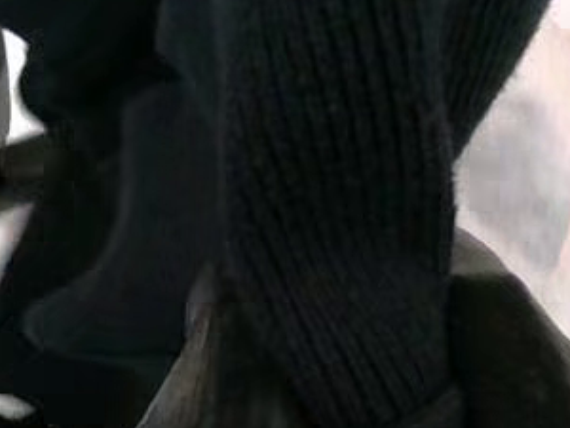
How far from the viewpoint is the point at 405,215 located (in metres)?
0.061

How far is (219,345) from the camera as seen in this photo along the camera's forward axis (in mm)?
63

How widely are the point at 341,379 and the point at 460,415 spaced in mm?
10

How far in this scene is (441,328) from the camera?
6.5 centimetres

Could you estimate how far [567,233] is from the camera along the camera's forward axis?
0.801 meters

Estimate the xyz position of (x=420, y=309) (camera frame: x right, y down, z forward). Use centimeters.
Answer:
(1.1, 0.8, 6.2)

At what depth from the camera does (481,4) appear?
64 millimetres

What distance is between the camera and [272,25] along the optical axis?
59mm

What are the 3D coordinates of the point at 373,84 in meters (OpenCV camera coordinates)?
(0.007, -0.010, 0.058)

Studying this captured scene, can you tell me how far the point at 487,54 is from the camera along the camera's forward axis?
66 millimetres

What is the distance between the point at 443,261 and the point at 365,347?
11mm

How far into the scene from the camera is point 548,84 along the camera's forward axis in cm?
83.8

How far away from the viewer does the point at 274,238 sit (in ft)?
0.197

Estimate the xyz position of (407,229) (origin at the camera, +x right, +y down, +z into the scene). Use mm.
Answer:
(10, 1, 61)

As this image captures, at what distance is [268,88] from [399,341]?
22 mm
